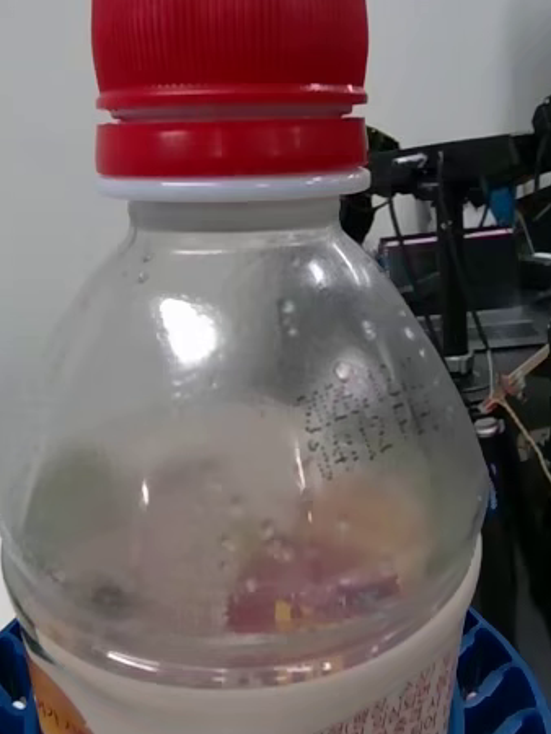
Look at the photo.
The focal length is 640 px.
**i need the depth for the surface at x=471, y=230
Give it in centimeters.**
Around 177.4 cm.

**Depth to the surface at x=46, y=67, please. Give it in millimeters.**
1361 mm or so.

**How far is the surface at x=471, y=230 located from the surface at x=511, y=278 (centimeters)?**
Just about 16.5 cm.

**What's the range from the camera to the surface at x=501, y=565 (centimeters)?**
Estimated at 76.0 cm.

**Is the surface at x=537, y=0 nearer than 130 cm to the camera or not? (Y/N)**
N

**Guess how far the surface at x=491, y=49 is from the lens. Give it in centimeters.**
Approximately 260.0 cm.

